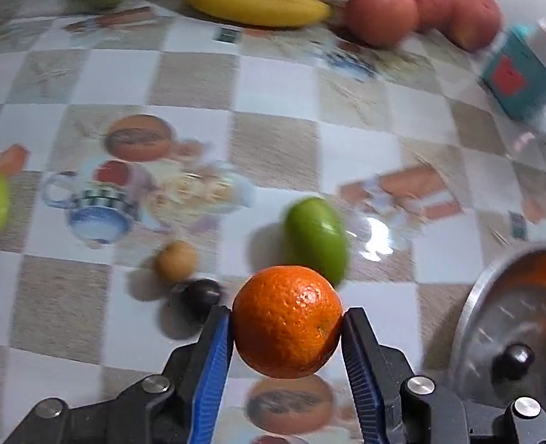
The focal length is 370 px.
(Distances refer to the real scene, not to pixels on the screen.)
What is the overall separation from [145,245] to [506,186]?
307 mm

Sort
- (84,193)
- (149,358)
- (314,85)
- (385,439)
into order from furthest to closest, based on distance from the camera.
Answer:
(314,85) → (84,193) → (149,358) → (385,439)

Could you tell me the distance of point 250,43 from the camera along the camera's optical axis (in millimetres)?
299

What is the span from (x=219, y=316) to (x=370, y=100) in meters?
0.25

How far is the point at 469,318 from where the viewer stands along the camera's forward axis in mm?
197

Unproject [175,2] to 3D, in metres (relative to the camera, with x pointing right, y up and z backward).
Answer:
(-0.102, 0.226, -0.317)

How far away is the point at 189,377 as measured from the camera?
3.07 inches

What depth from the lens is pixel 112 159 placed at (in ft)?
0.77

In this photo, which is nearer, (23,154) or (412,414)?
(412,414)

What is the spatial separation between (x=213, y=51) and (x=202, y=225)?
159mm

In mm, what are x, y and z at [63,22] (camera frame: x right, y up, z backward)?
(-215, 202, -284)

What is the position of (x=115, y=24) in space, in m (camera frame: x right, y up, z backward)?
(-0.153, 0.189, -0.289)

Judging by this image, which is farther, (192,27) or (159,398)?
(192,27)

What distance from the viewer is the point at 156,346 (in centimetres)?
19.5

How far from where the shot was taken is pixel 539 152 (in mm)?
322

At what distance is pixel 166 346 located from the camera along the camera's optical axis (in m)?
0.20

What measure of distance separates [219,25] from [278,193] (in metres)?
0.18

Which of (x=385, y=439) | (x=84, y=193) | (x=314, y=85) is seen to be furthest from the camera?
(x=314, y=85)

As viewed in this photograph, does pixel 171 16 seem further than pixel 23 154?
Yes

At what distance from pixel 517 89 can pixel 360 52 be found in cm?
17.9

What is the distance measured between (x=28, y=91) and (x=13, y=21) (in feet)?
0.45

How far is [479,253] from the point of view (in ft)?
0.84

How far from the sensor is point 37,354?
6.98 inches
